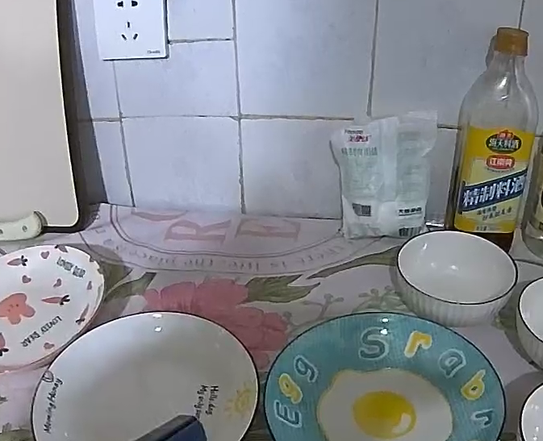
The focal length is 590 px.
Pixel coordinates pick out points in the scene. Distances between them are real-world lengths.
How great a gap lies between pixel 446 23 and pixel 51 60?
17.08 inches

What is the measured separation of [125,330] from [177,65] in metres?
0.30

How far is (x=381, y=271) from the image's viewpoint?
0.64 metres

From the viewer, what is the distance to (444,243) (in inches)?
23.38

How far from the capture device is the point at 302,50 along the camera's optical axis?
63.1 cm

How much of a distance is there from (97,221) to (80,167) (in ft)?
0.24

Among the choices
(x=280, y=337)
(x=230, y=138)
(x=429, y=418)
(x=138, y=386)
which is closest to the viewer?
(x=429, y=418)

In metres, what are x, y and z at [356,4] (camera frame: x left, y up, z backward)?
(-0.079, 0.224, -0.593)

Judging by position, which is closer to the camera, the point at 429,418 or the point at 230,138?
the point at 429,418

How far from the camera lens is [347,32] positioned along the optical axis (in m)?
0.61

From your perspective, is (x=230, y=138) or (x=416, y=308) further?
(x=230, y=138)

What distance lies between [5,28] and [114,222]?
27.7 centimetres

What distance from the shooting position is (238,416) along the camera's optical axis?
18.08 inches

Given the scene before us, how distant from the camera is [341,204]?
68.3 cm

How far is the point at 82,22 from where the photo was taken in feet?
2.11

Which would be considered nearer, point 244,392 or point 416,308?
point 244,392

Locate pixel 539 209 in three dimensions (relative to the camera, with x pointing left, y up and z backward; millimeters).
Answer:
(-296, 16, -626)

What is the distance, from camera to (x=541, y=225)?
63.0cm

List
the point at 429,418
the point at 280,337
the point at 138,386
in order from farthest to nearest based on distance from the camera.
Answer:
the point at 280,337 > the point at 138,386 > the point at 429,418

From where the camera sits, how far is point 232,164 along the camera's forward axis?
0.72m

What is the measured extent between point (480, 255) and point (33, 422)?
0.45m

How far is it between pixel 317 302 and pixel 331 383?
0.12m

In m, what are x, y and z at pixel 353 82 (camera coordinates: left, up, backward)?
(-0.085, 0.150, -0.641)
